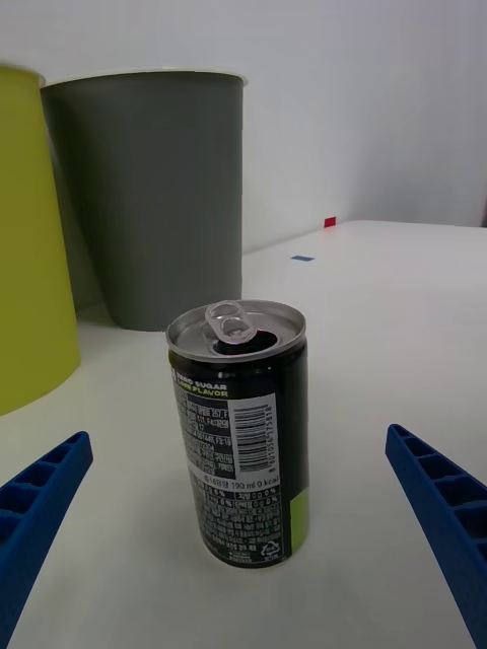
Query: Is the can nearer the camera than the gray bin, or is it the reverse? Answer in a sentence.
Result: The can is nearer.
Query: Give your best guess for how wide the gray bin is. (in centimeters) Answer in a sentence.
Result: That'd be about 16.5cm.
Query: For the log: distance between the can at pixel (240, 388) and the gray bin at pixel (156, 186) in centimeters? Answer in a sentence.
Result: It's about 27.1cm.
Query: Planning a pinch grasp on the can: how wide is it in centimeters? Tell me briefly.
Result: 4.7cm
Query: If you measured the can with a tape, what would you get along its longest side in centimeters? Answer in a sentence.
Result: I'd guess 11.1cm.
